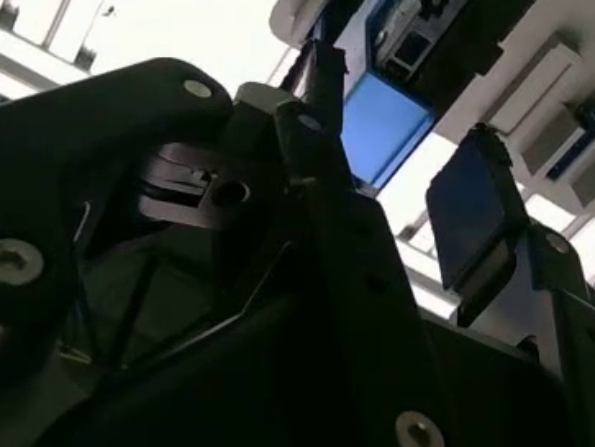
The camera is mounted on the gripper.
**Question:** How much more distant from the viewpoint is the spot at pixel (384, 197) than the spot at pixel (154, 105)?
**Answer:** 10.5 in

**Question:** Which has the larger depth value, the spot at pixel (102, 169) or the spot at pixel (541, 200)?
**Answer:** the spot at pixel (541, 200)

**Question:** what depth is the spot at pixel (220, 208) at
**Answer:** 4.2 in

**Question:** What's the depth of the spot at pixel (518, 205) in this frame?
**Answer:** 5.0 in

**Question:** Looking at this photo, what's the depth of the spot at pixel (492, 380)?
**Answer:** 3.3 in

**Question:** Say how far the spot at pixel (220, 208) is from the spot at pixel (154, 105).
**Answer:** 0.8 in

